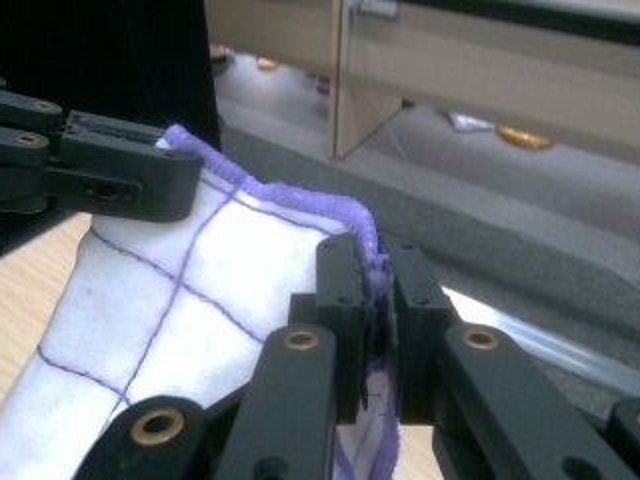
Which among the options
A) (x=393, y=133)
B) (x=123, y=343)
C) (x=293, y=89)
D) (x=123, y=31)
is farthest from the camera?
(x=293, y=89)

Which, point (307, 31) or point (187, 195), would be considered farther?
point (307, 31)

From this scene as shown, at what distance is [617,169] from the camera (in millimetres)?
1757

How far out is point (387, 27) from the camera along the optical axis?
55.71 inches

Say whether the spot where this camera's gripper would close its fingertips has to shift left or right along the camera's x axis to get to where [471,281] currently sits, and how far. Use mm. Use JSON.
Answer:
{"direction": "right", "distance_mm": 448}

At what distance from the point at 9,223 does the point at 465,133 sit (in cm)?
181.3

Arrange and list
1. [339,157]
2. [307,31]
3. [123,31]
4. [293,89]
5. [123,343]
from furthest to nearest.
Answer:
[293,89] > [339,157] > [307,31] > [123,31] > [123,343]

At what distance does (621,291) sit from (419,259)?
1.48 m

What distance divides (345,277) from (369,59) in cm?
158.1

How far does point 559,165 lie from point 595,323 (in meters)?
0.83

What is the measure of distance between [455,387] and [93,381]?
0.328ft

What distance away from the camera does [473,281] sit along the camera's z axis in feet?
4.30

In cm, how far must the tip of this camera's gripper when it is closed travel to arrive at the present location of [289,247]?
2.6

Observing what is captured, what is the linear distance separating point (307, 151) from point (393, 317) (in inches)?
70.70

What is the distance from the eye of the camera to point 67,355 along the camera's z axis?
12.1 centimetres

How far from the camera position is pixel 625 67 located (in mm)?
1099

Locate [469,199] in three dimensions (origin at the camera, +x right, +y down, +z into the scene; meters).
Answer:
(0.551, -0.151, 1.599)

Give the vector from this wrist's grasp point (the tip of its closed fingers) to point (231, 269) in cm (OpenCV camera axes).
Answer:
(-3.6, 0.0, 1.7)

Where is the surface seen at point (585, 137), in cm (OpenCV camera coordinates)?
(77.2, -30.0, 125.2)

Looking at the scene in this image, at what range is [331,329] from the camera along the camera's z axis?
0.259 ft

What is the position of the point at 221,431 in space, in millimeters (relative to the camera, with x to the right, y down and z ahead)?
(-14, 28, 62)

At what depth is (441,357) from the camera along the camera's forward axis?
7.2cm

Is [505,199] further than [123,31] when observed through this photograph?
Yes

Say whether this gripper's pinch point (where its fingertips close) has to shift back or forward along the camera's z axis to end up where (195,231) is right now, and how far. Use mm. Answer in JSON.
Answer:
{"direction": "forward", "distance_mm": 21}

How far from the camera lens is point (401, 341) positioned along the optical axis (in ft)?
0.26

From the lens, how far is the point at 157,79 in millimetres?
1363

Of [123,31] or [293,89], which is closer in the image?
[123,31]
